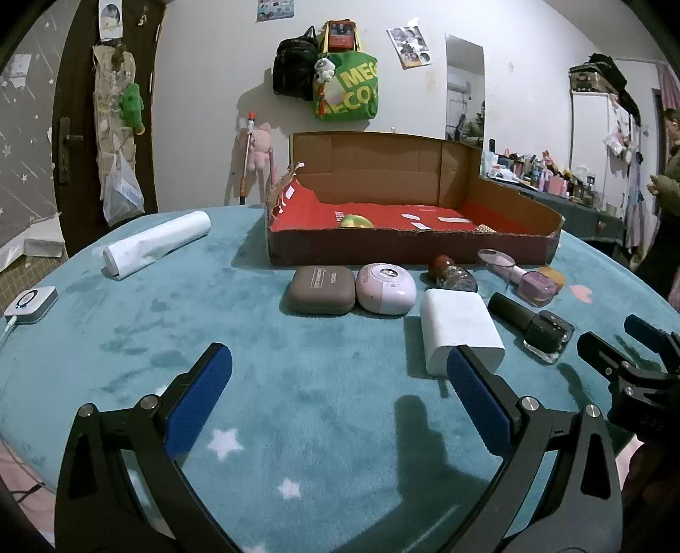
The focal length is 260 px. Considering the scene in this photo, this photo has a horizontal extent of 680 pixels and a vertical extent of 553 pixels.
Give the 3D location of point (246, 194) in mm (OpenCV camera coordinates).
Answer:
(-504, -425, 1341)

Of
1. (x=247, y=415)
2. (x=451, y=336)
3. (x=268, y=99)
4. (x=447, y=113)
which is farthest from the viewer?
(x=447, y=113)

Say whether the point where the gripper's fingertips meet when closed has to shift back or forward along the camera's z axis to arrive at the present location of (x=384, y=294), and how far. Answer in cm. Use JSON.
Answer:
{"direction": "forward", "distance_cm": 4.6}

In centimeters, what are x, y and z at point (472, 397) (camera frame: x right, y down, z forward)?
(5.1, 4.8, 8.2)

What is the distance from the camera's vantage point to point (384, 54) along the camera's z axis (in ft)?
3.516

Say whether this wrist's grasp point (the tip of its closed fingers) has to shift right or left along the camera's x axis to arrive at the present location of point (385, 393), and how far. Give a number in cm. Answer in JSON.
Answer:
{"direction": "right", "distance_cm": 2.5}

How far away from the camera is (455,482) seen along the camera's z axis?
74mm

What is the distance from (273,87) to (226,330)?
1335mm

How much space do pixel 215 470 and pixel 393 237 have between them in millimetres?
219

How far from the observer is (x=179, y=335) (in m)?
0.152

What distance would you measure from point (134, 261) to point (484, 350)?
12.80 inches

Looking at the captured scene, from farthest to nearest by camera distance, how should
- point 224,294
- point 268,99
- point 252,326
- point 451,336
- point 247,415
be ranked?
1. point 268,99
2. point 224,294
3. point 252,326
4. point 451,336
5. point 247,415

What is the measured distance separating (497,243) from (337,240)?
0.172 m

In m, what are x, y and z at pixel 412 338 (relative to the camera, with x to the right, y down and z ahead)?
(0.049, 0.044, 0.162)

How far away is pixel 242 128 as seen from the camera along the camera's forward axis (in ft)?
3.927

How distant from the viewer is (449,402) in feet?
0.376

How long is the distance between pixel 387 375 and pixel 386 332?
39mm

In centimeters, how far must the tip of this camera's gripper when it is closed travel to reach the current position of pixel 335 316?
5.2

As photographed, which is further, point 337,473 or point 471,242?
point 471,242

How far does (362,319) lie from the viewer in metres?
0.180

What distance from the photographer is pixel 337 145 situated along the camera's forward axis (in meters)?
0.431

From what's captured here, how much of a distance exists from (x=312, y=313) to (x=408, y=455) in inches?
4.61

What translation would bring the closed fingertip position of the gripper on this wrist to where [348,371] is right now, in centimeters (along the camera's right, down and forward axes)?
(0.6, 2.0, 0.7)

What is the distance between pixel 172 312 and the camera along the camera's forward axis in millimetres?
174

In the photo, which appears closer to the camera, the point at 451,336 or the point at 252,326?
the point at 451,336

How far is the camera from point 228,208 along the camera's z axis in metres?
0.474

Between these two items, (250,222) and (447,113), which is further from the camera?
(447,113)
